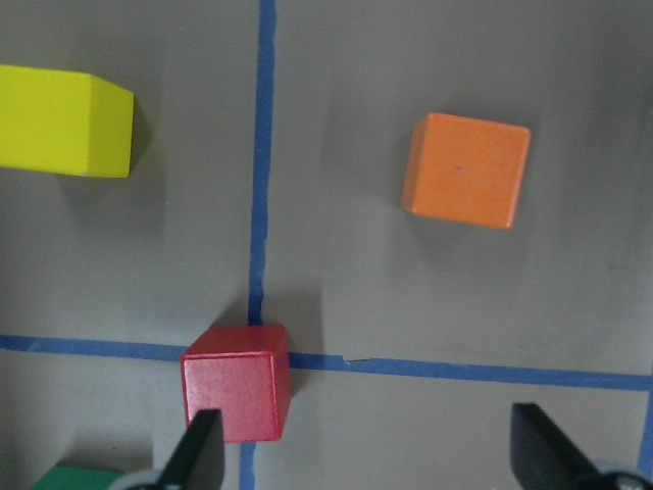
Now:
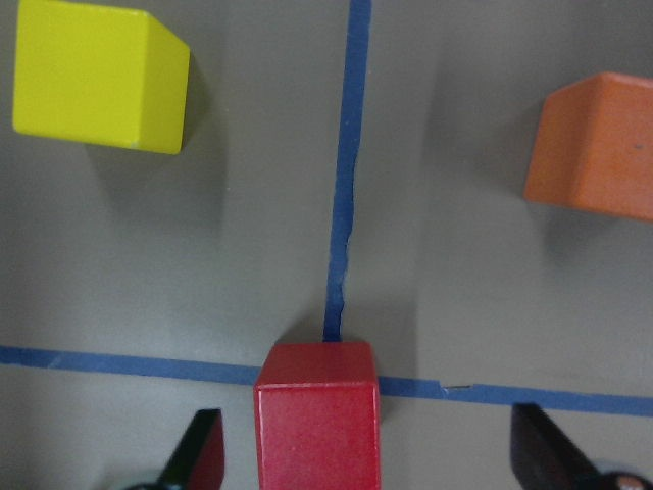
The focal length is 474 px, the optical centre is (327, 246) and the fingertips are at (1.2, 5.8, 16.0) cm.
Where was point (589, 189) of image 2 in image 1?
[425, 200]
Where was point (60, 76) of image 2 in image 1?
[26, 123]
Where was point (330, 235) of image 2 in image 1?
[249, 239]
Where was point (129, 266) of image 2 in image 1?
[90, 268]
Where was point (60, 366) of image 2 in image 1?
[38, 350]
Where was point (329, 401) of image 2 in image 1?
[238, 367]
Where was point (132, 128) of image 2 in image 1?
[81, 161]
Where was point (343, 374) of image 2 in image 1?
[251, 345]
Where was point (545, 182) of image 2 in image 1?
[407, 194]
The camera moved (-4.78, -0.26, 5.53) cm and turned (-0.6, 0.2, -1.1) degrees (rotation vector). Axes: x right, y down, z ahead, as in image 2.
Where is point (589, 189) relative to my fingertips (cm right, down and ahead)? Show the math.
In image 1: (425, 200)
Lens distortion: small
With the camera's turn undone = (425, 200) rotated by (0.6, -0.2, 1.1) degrees = (424, 197)
Shift in x = 424 - 589 = -165 px
Pixels from centre = 424 - 327 = 97 px
Depth = (focal length × move right - pixels from centre × move ahead) / shift = (474 × (-4.78) - 97 × 5.53) / (-165) = (-2265.72 - 536.41) / (-165) = -2802.13 / (-165) = 17.0 cm
Right of the camera = (x - centre x) × depth / focal length = (589 - 327) × 17.0 / 474 = 9.4 cm
Down from the camera = (y - centre y) × depth / focal length = (189 - 246) × 17.0 / 474 = -2.0 cm
Offset = (right, down, depth) - fingertips = (9.4, -2.0, 17.0) - (1.2, 5.8, 16.0) = (8.2, -7.8, 1.0) cm
Between the fingers? no
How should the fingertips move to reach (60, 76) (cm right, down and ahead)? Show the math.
In image 1: (26, 123)
Lens distortion: small
With the camera's turn undone = (26, 123) rotated by (0.6, -0.2, 1.1) degrees = (25, 112)
Shift in y = 112 - 76 = 36 px
Pixels from centre = 112 - 246 = -134 px
Depth = (focal length × move down - pixels from centre × move ahead) / shift = (474 × (-0.26) - (-134) × 5.53) / 36 = (-123.24 - (-741.02)) / 36 = 617.78 / 36 = 17.2 cm
Right of the camera = (x - centre x) × depth / focal length = (60 - 327) × 17.2 / 474 = -9.7 cm
Down from the camera = (y - centre y) × depth / focal length = (76 - 246) × 17.2 / 474 = -6.2 cm
Offset = (right, down, depth) - fingertips = (-9.7, -6.2, 17.2) - (1.2, 5.8, 16.0) = (-10.9, -12.0, 1.2) cm
Between the fingers? no
